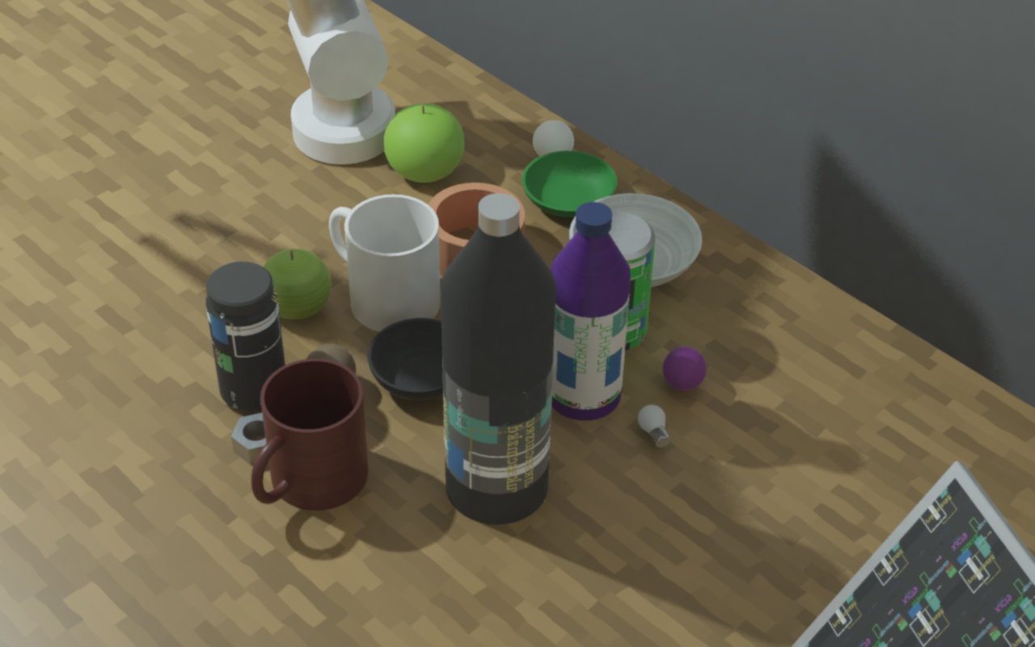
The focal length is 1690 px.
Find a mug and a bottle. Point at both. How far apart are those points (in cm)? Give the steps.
Mug: pixel (312, 454), depth ~ 137.9 cm
Bottle: pixel (497, 370), depth ~ 129.1 cm
Gap in the image plane ~ 16.8 cm
Depth gap = 137.9 - 129.1 = 8.8 cm
Distance = sqrt(gap in the image plane**2 + depth gap**2) = sqrt(16.8**2 + 8.8**2) = 19.0 cm
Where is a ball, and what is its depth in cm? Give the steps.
Position in the image: (552, 137)
Opposite edges: (533, 140), (572, 133)
Size in the image = sqrt((572 - 533)**2 + (140 - 133)**2) = 40 px
Physical size ~ 4.1 cm
Depth = focal length * physical size / size in the image = 1690 * 4.1 / 40 = 173.2 cm
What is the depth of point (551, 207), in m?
1.678
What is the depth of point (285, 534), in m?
1.409
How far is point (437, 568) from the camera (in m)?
1.386
